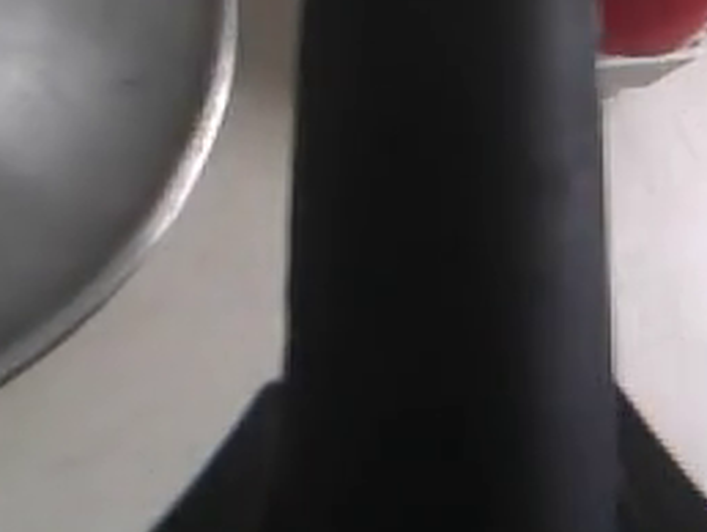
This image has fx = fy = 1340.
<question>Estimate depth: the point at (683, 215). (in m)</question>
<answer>0.352</answer>
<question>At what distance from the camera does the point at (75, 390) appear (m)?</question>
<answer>0.250</answer>
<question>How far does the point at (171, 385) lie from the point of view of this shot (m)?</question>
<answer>0.260</answer>
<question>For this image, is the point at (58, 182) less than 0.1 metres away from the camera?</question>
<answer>no</answer>
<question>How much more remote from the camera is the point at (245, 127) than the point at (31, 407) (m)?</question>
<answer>0.039</answer>
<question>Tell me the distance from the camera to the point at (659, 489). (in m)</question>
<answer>0.091</answer>
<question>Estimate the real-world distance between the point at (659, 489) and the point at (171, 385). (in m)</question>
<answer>0.178</answer>
